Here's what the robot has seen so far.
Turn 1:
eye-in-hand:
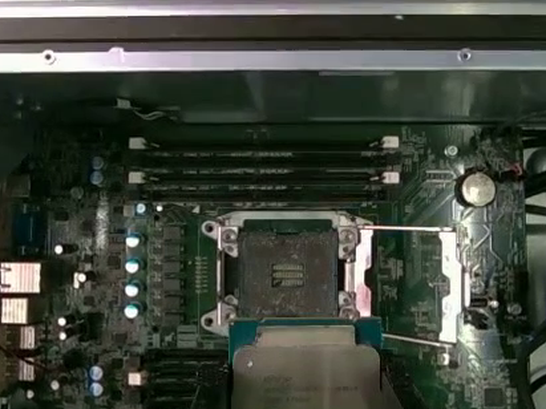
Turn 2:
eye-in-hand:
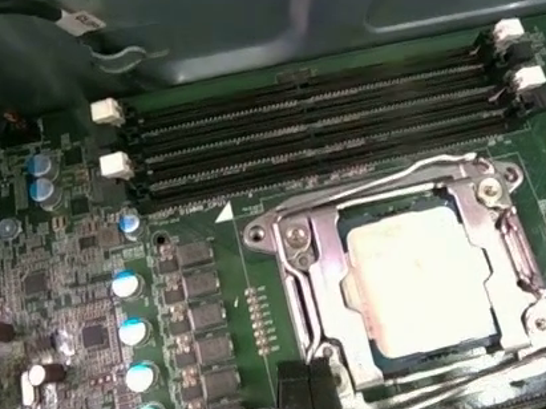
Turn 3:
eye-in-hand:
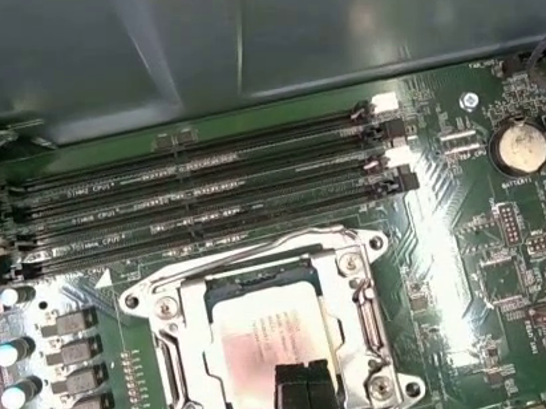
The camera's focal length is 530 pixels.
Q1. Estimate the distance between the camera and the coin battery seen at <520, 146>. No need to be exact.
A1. Approx. 206 millimeters.

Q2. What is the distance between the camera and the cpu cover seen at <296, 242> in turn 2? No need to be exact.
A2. Approx. 176 millimeters.

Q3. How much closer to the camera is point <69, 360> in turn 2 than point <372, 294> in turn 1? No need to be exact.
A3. 148 millimeters.

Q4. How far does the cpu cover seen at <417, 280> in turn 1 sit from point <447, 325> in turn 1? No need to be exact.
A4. Approx. 47 millimeters.

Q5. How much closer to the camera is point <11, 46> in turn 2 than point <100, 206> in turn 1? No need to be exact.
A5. 166 millimeters.

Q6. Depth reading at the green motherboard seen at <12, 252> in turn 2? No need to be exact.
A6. Approx. 178 millimeters.

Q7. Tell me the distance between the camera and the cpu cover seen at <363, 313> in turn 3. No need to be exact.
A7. Approx. 196 millimeters.

